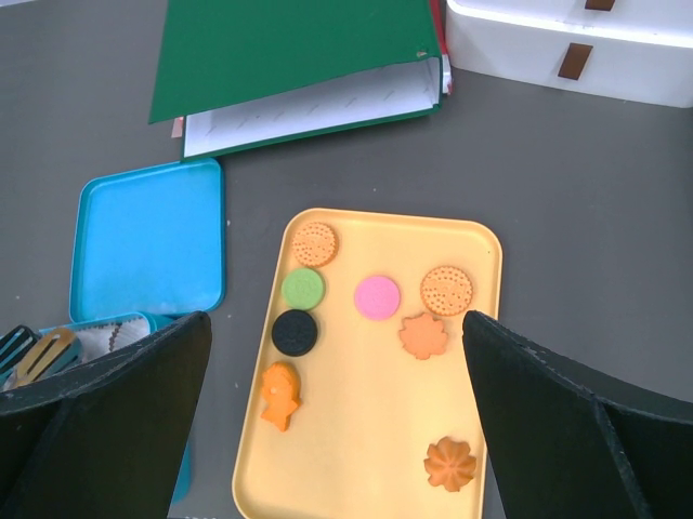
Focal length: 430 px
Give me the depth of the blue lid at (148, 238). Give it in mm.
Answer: Around 491 millimetres.
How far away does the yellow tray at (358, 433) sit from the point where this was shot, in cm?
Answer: Maybe 39.1 centimetres.
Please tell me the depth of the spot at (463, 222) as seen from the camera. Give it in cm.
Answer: About 41.9 centimetres.
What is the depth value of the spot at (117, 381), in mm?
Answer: It's 86 millimetres away.
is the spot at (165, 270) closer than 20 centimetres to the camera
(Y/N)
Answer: N
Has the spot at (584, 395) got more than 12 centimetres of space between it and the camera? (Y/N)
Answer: N
